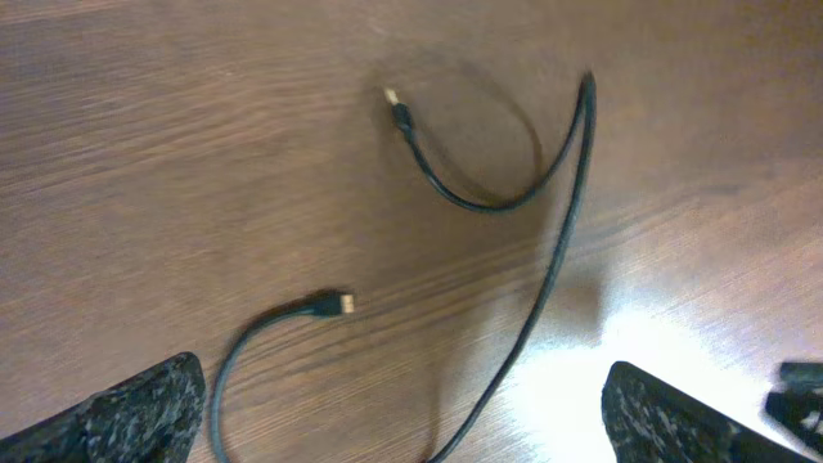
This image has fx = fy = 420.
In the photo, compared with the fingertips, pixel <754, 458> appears lower.
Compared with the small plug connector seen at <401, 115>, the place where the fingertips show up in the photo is lower.
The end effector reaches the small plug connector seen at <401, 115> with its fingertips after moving 0.8 cm left, 1.4 cm up and 24.5 cm forward.
